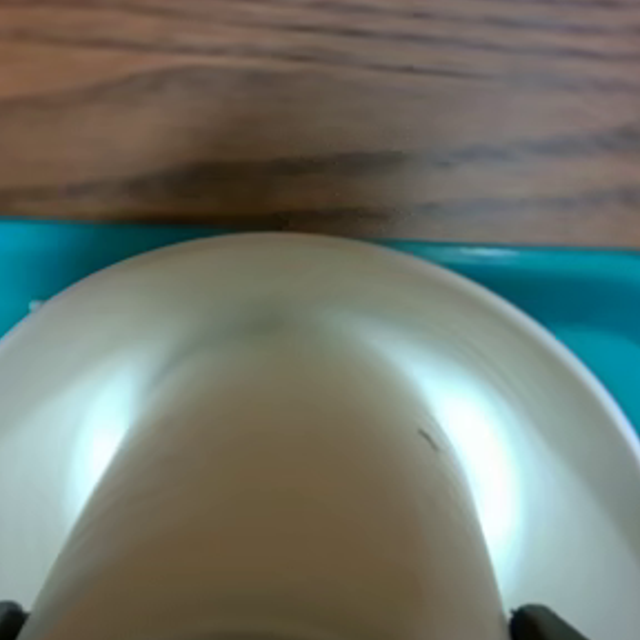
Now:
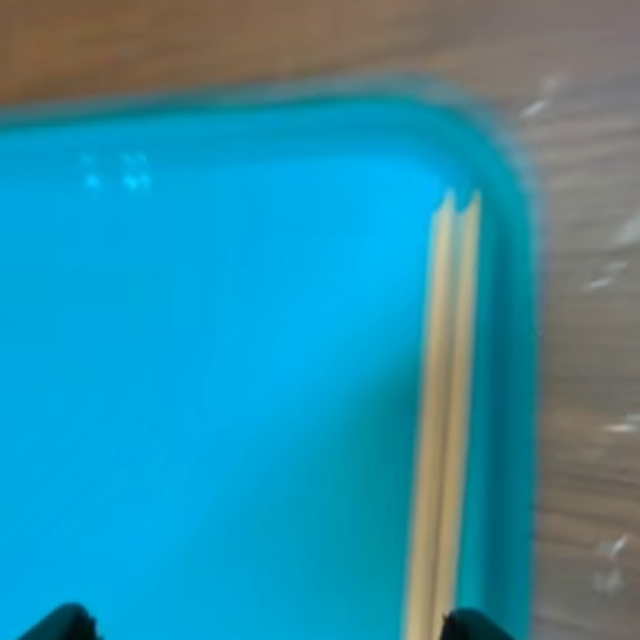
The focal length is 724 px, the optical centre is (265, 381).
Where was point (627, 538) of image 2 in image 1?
out of view
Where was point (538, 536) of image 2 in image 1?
out of view
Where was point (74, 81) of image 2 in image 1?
out of view
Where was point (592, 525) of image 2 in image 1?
out of view
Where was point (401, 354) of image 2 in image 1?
hidden
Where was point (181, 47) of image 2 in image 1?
[201, 83]
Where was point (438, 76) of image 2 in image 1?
out of view
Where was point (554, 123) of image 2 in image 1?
out of view
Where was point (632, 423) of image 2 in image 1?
out of view
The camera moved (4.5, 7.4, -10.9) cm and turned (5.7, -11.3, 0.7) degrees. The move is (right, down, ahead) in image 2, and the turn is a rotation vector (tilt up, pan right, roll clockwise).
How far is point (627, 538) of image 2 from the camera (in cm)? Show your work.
Same point in image 1: out of view, so can't triangulate
Depth by eye ≈ 22.6 cm
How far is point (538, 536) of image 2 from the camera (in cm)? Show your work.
Same point in image 1: out of view, so can't triangulate
Depth by eye ≈ 23.5 cm
